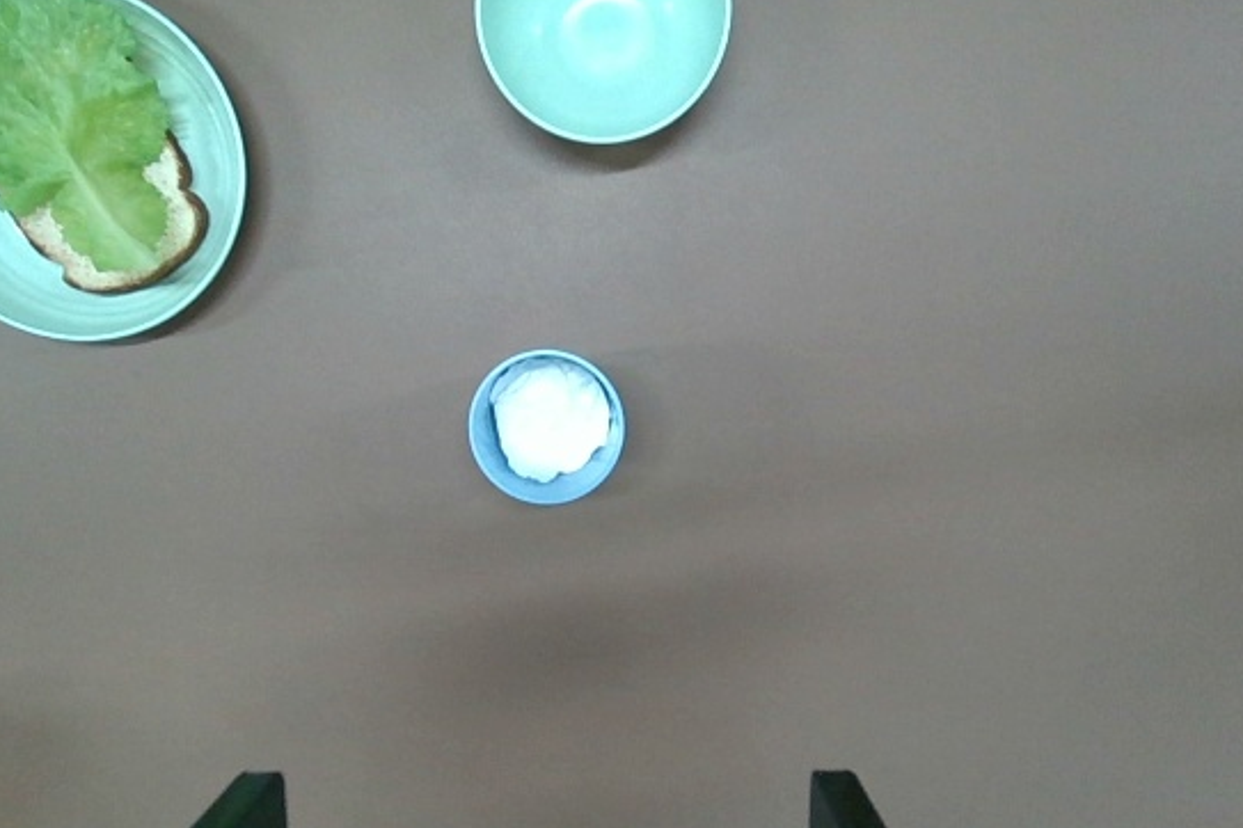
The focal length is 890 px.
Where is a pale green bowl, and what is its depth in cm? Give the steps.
Location: (603, 10)
Opposite edges: (477, 20), (729, 20)
Size in the image = 729 − 477 = 252 px
Real size ≈ 13.5 cm
Distance = focal length × real size ÷ size in the image = 890 × 13.5 ÷ 252 = 47.7 cm
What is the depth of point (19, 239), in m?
0.521
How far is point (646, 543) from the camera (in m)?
0.565
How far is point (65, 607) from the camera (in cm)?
56.7
